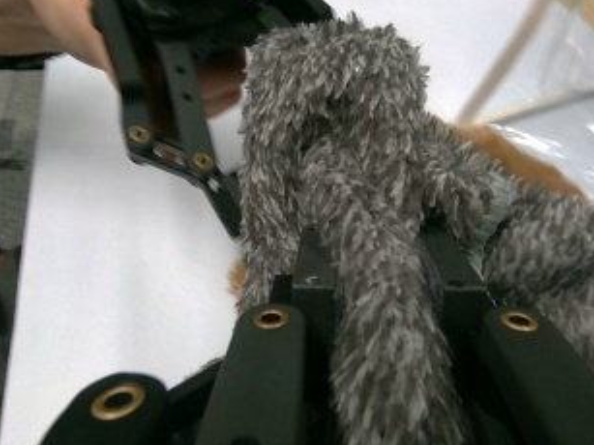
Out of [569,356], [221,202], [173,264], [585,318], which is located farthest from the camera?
[173,264]

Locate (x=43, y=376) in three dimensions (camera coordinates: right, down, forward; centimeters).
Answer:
(-12.4, 7.6, 21.6)

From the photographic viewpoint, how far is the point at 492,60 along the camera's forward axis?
0.370 meters

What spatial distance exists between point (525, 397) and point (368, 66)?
0.241 feet

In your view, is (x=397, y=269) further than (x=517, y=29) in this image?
No

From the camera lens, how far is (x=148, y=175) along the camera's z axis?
0.295 meters

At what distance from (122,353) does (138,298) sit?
0.030 metres

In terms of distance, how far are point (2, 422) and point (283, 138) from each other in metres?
0.203

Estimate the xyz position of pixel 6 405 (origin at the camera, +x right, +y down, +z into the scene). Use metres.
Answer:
(-0.136, 0.086, 0.209)

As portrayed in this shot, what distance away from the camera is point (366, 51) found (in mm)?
97

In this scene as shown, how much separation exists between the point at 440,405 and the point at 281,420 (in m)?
0.029

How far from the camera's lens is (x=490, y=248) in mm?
103

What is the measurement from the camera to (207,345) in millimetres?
222

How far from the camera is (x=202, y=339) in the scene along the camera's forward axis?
0.224 meters

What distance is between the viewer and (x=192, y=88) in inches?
6.16

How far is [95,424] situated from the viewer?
0.054 m

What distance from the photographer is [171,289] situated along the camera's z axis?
24.3 centimetres

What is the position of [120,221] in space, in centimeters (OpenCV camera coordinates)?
(-11.0, -0.1, 27.3)

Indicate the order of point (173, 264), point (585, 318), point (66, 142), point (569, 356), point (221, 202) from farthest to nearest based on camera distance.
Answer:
point (66, 142) → point (173, 264) → point (221, 202) → point (585, 318) → point (569, 356)

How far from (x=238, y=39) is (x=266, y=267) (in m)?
0.114

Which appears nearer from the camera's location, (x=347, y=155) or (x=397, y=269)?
(x=397, y=269)

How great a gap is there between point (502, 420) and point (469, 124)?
0.919 ft

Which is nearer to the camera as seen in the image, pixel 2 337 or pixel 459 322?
pixel 459 322
